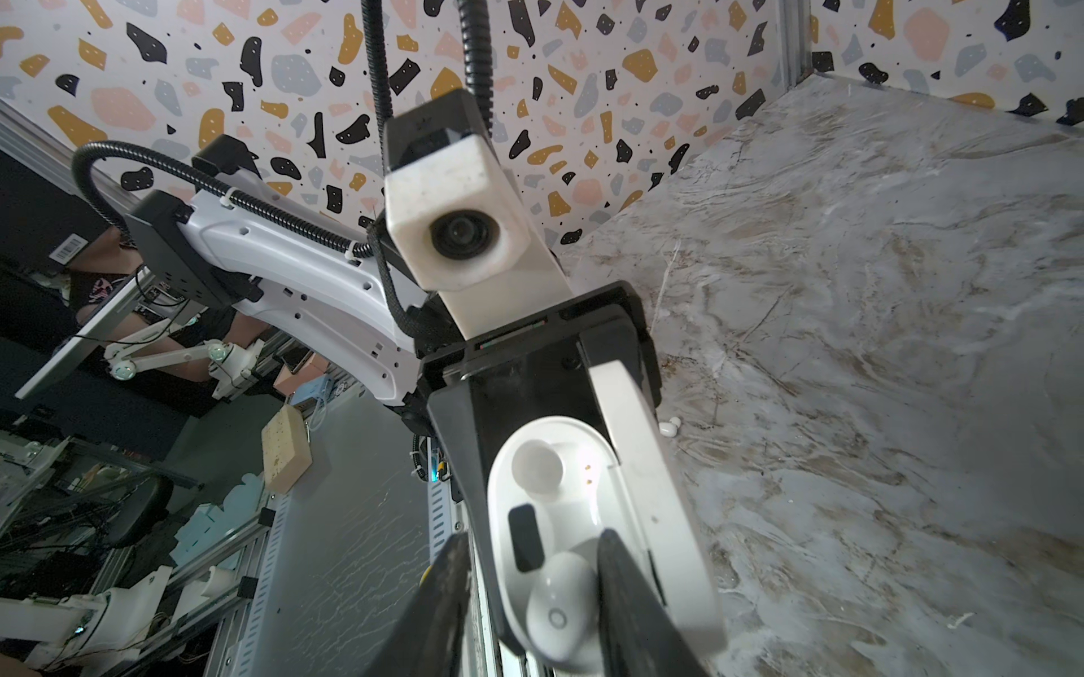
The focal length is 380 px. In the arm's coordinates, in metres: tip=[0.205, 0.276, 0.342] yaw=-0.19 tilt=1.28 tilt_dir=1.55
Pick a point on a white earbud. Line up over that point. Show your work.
White earbud: pixel (562, 602)
Spot straight below the gripper: (543, 559)
Error right in the picture ≈ 0.004 m
Error up in the picture ≈ -0.009 m
Picture right, in the arm's axes = (cos(yaw), sin(yaw)) = (cos(-0.19), sin(-0.19)) = (0.982, -0.189)
Picture up, in the arm's axes = (-sin(yaw), cos(yaw)) = (0.189, 0.982)
Move = error right · picture right + error up · picture up = 0.004 · (0.982, -0.189) + (-0.009) · (0.189, 0.982) = (0.002, -0.010) m
Goal = tip + move = (0.205, 0.276) + (0.002, -0.010) = (0.207, 0.266) m
Length of the move = √(0.002² + (-0.010)²) = 0.010 m
Lined up already (within 0.02 m)? 0.010 < 0.02, so yes
